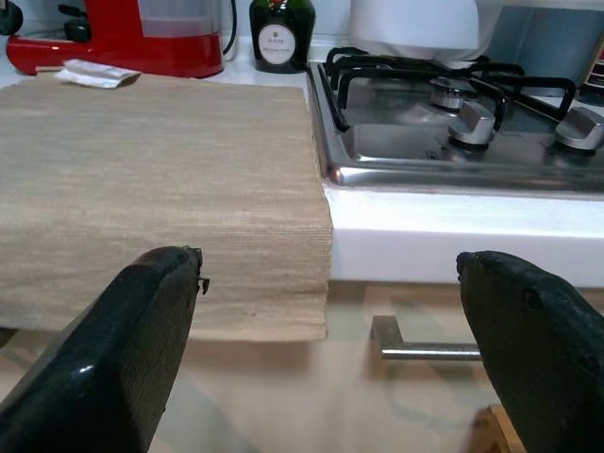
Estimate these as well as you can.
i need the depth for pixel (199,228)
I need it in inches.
7.6 inches
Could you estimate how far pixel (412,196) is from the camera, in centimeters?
23.4 centimeters
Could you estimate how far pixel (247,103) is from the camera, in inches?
16.2 inches
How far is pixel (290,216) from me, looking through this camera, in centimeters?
20.0 centimeters
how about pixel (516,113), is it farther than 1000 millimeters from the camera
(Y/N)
N
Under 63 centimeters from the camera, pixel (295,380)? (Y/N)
Y
